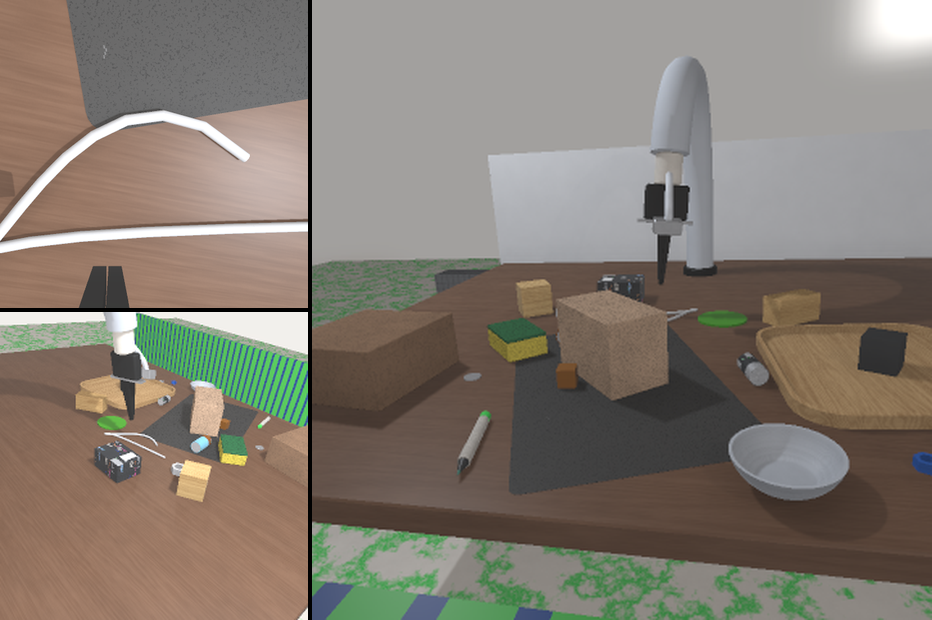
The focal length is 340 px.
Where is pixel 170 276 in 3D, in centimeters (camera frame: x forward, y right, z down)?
(18.2, 0.8, 6.5)

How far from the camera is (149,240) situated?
17.7 cm

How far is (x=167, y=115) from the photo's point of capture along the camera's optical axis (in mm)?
163

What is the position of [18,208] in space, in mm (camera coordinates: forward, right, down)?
(155, -63, 25)

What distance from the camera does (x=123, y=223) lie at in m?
0.17

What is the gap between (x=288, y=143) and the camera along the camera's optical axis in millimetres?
183

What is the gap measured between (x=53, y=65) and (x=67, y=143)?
36 mm

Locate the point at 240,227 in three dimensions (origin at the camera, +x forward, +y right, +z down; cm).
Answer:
(18.0, 4.4, 3.8)

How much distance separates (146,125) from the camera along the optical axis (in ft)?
0.55

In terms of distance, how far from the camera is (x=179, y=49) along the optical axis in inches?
6.46

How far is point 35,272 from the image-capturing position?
0.17 metres

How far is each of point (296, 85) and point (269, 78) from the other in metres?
0.01

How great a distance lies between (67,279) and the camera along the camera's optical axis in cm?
17.1

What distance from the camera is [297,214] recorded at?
0.627ft

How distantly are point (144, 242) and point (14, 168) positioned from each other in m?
0.07
